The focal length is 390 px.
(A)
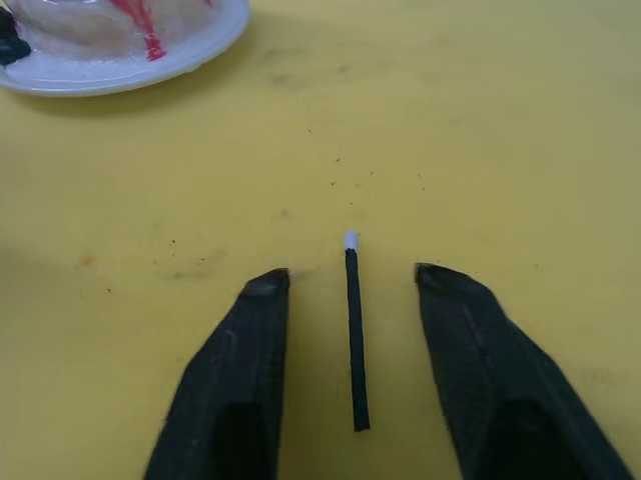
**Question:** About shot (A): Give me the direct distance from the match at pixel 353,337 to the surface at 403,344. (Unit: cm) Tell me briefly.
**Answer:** Just about 1.2 centimeters.

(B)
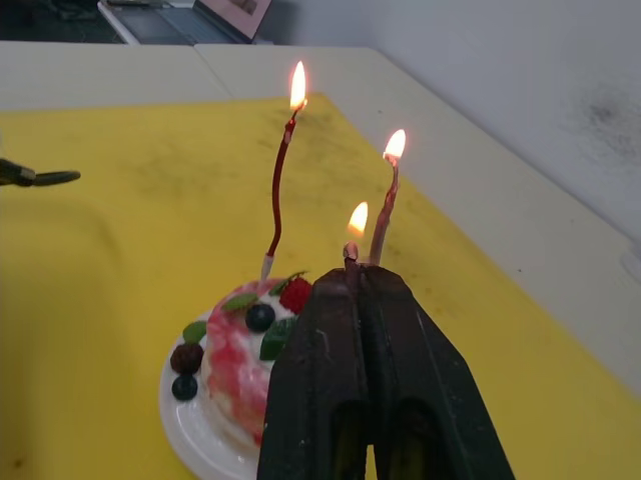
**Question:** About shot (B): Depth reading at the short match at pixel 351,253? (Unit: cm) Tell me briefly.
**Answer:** The camera is 10.5 centimeters from the short match at pixel 351,253.

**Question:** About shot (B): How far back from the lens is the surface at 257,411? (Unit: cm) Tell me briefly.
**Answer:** The surface at 257,411 sits about 17.3 centimeters away.

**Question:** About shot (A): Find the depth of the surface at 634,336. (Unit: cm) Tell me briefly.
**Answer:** The camera is 9.4 centimeters from the surface at 634,336.

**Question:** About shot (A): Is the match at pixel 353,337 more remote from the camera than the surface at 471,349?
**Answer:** yes

